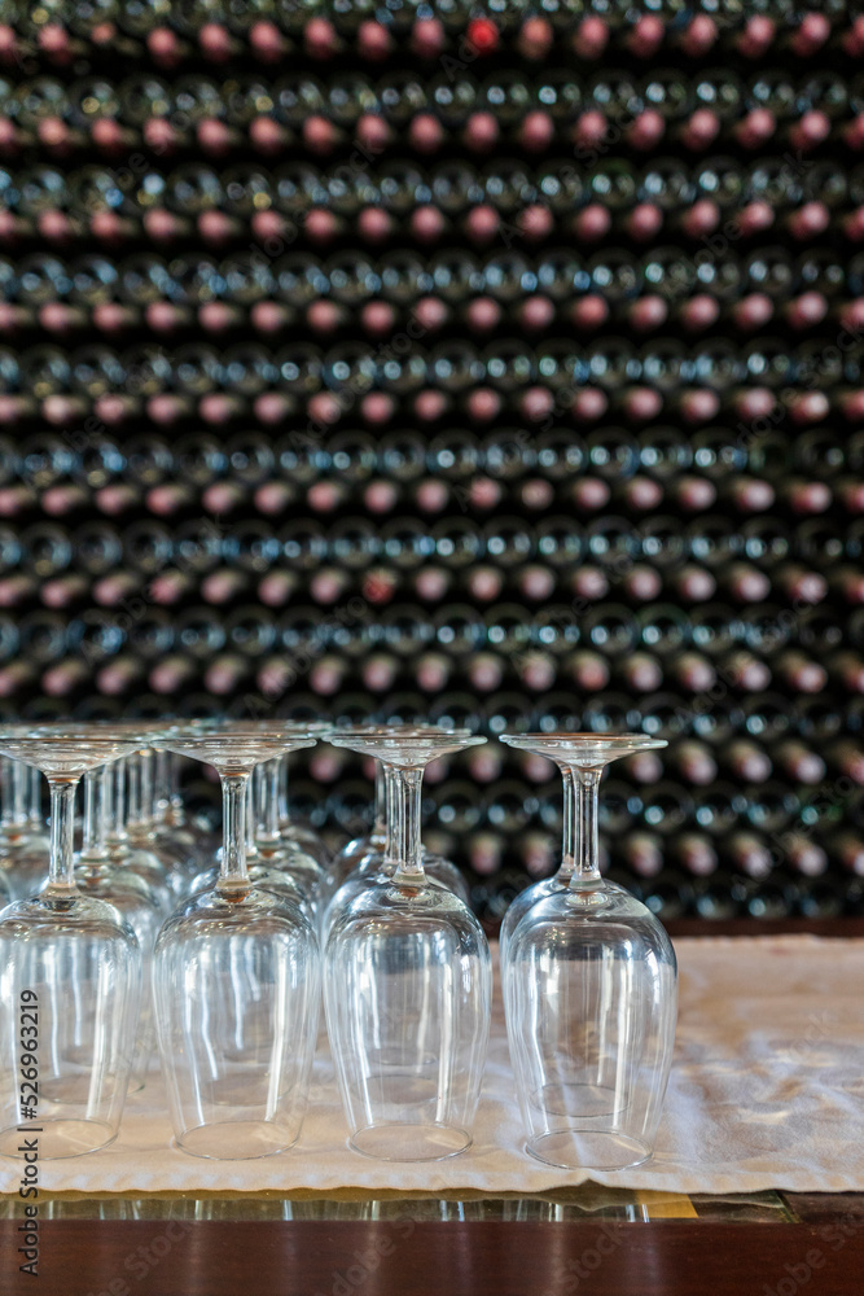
Measured across, the wine glass stem at <586, 828> comes to 9 mm.
The wine glass stem at <586, 828> appears at a camera distance of 708 mm.
Taking its longest dimension, the wine glass at <587, 986> measures about 177 mm.
Width-wise, the wine glass at <587, 986> comes in at 70 mm.
The distance between the lens and the wine glass at <587, 986> is 685 mm.
